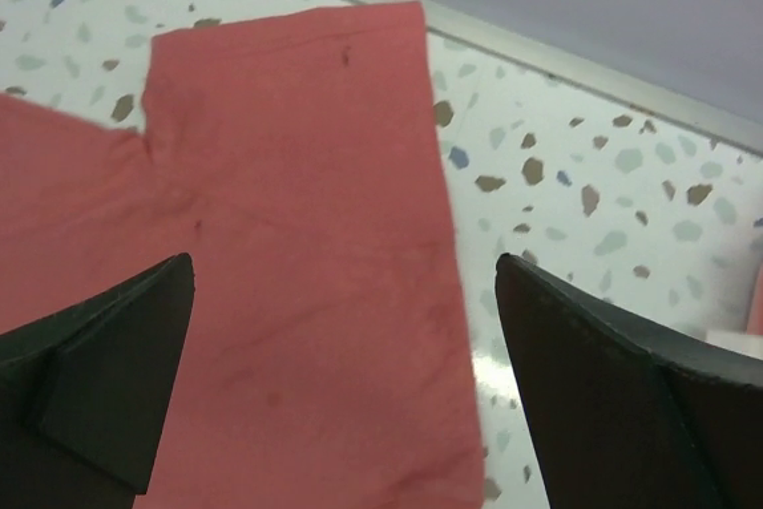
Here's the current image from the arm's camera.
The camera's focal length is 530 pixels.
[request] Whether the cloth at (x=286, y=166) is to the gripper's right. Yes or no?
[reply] no
